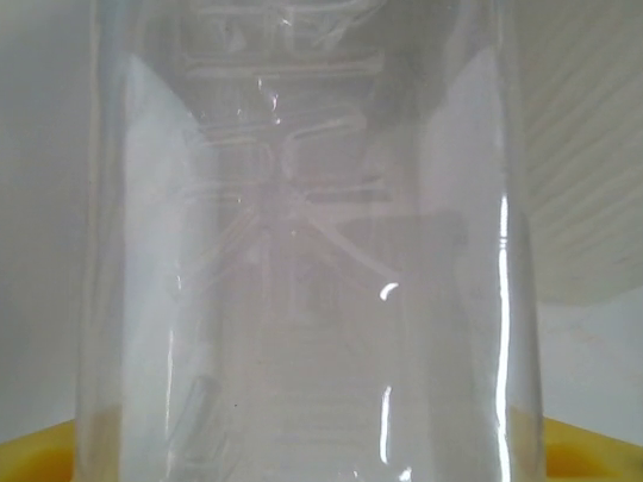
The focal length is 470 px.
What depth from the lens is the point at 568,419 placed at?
321mm

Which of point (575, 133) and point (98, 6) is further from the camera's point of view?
point (98, 6)

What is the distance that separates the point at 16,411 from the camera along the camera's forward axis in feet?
0.755

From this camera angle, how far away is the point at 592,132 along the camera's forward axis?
0.248 meters

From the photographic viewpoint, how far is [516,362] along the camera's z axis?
0.326m

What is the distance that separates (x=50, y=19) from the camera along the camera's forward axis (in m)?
0.360

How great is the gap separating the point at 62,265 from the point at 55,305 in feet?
0.082

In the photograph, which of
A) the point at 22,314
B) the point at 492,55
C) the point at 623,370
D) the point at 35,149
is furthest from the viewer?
the point at 623,370

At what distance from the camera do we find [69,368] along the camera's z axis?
0.247m

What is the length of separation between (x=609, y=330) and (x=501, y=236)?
130 mm

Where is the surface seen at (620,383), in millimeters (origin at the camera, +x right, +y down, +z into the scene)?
(218, 104, 348)

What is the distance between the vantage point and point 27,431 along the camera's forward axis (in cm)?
22.7

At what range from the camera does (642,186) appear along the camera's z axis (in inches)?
9.85

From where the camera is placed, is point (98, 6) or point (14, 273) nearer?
point (14, 273)

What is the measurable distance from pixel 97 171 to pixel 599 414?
1.259 ft

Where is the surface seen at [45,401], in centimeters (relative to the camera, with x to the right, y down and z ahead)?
(-14.4, 8.4, 23.6)

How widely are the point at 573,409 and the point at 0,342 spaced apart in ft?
1.183

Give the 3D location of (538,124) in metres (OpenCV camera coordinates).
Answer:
(0.123, -0.066, 0.269)

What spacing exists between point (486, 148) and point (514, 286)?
9.8cm

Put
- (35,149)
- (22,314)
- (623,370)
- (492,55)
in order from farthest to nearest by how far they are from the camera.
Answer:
(623,370), (492,55), (35,149), (22,314)

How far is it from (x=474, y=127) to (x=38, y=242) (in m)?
0.292

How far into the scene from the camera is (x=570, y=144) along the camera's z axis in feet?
0.855
